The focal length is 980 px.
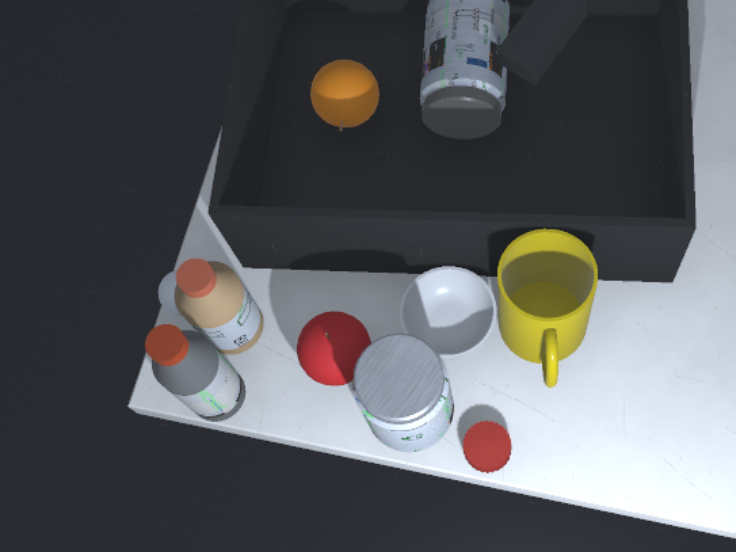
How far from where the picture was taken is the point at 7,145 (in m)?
2.165

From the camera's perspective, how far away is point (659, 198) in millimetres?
906

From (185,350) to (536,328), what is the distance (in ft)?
0.906

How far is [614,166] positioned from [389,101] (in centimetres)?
23.3

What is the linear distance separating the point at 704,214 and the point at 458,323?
9.92 inches

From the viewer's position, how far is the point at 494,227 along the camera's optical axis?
80.1cm

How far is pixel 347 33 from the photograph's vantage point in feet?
3.348

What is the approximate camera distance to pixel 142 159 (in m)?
2.108

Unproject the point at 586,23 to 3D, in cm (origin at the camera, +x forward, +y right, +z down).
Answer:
(98.8, 22.3, -25.7)

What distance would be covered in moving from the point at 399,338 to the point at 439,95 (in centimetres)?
24.7

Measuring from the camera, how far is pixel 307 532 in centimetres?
176.9

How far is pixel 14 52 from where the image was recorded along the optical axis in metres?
2.258

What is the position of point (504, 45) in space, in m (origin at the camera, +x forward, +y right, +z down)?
(0.881, 0.124, -0.209)

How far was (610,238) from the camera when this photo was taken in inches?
31.48

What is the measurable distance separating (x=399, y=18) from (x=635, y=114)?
26.5cm

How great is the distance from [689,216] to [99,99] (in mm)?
1676

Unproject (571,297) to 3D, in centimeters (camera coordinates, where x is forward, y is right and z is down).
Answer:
(88.0, 18.5, 2.0)

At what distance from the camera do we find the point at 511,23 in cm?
100.0
